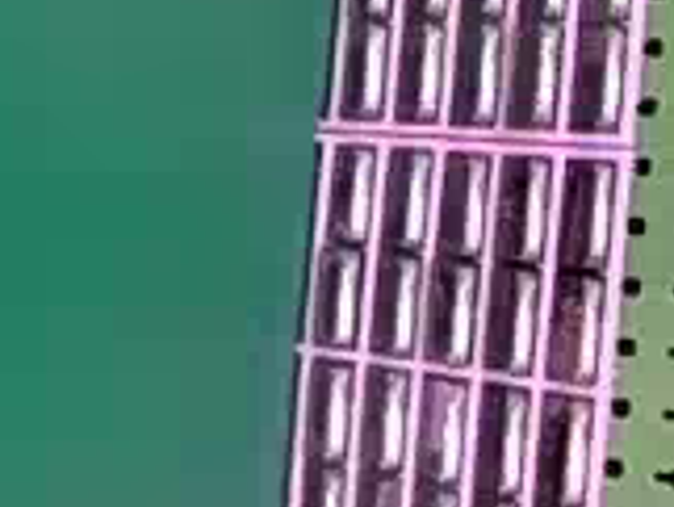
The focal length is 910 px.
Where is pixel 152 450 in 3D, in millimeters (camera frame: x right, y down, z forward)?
(-101, 107, 491)

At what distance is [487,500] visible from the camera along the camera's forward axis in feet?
2.13

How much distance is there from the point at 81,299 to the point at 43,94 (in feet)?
0.32

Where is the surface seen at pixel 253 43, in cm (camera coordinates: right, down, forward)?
(-5.4, -13.4, 57.1)

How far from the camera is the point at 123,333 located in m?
0.45

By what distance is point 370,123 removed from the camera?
682 millimetres

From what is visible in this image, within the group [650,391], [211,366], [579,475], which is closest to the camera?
[211,366]

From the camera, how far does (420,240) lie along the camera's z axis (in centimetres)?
66.4

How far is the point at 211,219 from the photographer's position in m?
0.54

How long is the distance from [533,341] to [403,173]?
15.1 cm

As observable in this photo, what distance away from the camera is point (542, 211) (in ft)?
2.09

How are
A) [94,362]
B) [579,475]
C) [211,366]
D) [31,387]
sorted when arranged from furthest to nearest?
[579,475] → [211,366] → [94,362] → [31,387]

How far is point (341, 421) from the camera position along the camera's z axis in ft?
2.24

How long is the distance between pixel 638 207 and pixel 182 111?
0.44 m

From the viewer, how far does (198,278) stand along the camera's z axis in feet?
1.73

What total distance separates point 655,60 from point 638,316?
21.3 centimetres

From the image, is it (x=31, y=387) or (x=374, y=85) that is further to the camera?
(x=374, y=85)

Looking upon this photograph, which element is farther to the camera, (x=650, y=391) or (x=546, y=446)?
(x=650, y=391)

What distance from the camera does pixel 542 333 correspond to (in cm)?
63.5

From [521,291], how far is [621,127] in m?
0.13

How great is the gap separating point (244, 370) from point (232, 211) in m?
0.11

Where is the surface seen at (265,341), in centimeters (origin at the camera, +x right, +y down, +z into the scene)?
(-5.1, 6.1, 63.7)

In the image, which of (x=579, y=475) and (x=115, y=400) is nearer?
(x=115, y=400)
